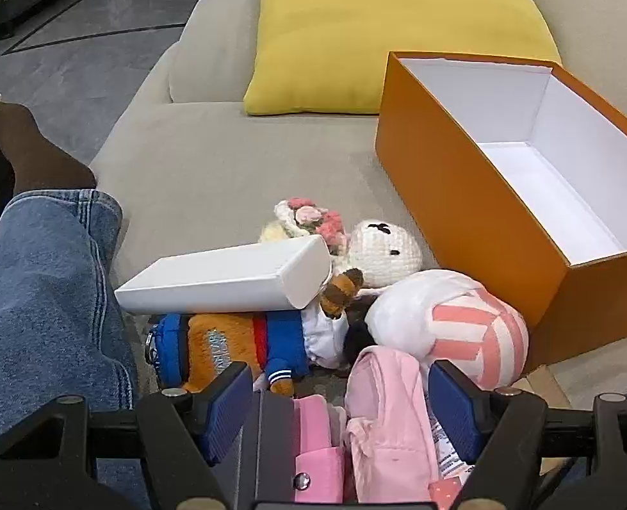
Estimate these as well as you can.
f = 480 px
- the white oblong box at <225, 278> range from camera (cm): 27.1
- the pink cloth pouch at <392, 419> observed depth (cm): 23.2
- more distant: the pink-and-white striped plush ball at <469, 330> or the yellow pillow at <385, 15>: yellow pillow
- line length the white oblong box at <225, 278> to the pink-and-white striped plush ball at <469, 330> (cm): 13.9
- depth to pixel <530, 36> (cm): 53.5
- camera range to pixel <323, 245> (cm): 29.4
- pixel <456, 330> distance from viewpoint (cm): 25.1
